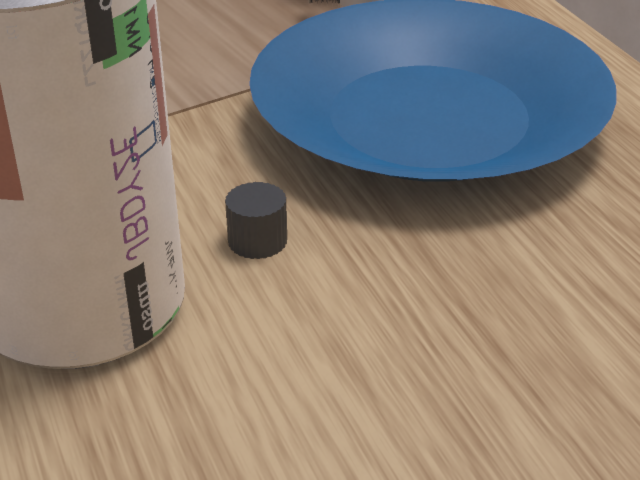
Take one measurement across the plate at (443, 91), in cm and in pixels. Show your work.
Real size ≈ 13.8 cm
Edges: (251, 91), (615, 91)
Apparent size = 615 - 251 = 364 px
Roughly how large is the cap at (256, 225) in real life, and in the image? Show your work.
Real size ≈ 2.6 cm
Edges: (255, 182), (257, 258)
Apparent size = √((257 - 255)² + (258 - 182)²) = 76 px
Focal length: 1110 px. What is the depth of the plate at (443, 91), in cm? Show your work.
Distance = focal length · real size / apparent size = 1110 · 13.8 / 364 = 42.1 cm
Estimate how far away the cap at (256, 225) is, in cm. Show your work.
Distance = focal length · real size / apparent size = 1110 · 2.6 / 76 = 38.0 cm
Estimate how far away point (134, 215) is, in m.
0.305
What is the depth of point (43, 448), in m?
0.305
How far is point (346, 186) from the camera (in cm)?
40.5
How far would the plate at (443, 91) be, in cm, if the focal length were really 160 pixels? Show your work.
Distance = focal length · real size / apparent size = 160 · 13.8 / 364 = 6.1 cm
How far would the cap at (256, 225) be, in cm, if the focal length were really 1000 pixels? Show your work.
Distance = focal length · real size / apparent size = 1000 · 2.6 / 76 = 34.2 cm
